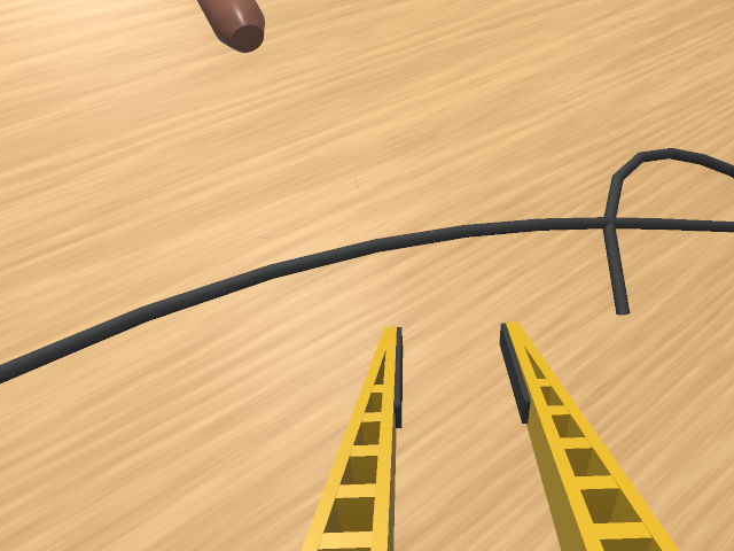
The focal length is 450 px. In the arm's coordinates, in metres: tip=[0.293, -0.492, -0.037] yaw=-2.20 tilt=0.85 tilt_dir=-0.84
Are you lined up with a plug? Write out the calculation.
Plug: at (235, 22)
Where the gripper would land if lowered straight down: (431, 347)
Gap right in the image ~ -0.076 m
Gap up in the image ~ 0.119 m
Image right, in the arm's axes = (cos(yaw), sin(yaw)) = (cos(-2.20), sin(-2.20)) = (-0.589, -0.808)
Image up, in the arm's axes = (-sin(yaw), cos(yaw)) = (0.808, -0.589)
Move = gap right * image right + gap up * image up = -0.076 * (-0.589, -0.808) + 0.119 * (0.808, -0.589) = (0.141, -0.009) m
Target = tip + move = (0.293, -0.492) + (0.141, -0.009) = (0.434, -0.501) m
Distance to move = sqrt(0.141**2 + (-0.009)**2) = 0.141 m
Lined up (within 0.02 m)? 0.141 >= 0.02, so no
